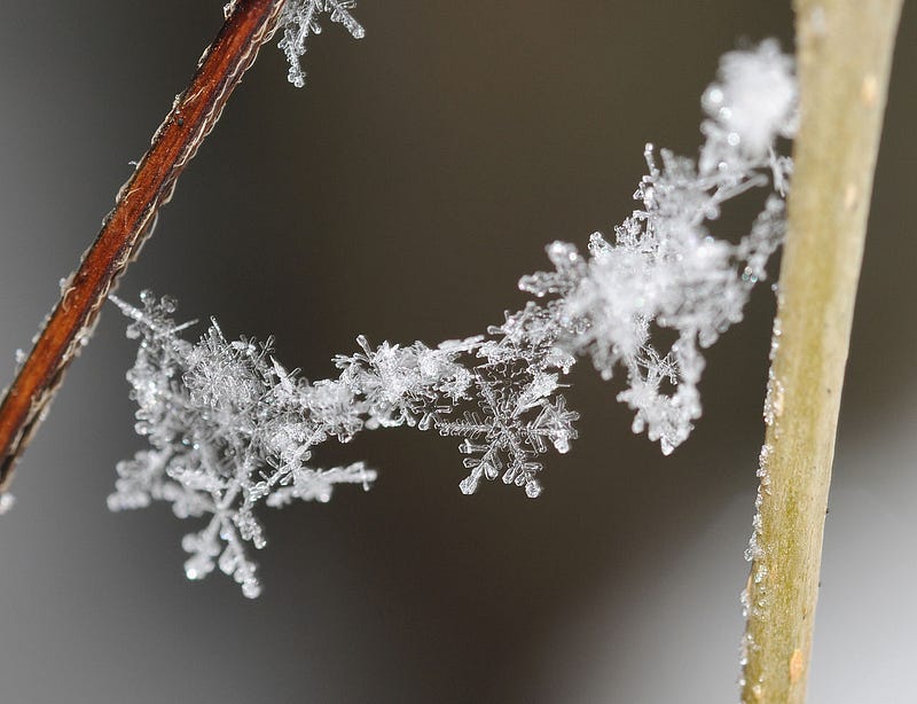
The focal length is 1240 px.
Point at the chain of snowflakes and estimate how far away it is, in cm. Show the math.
Position in the image: (485, 376)
Edges: (114, 509), (783, 206)
Size in the image = √((783 - 114)² + (509 - 206)²) = 734 px
Real size ≈ 1.6 cm
Depth = focal length × real size / size in the image = 1240 × 1.6 / 734 = 2.7 cm
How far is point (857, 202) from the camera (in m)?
0.020
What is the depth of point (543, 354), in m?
0.027
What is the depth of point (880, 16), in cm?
1.9
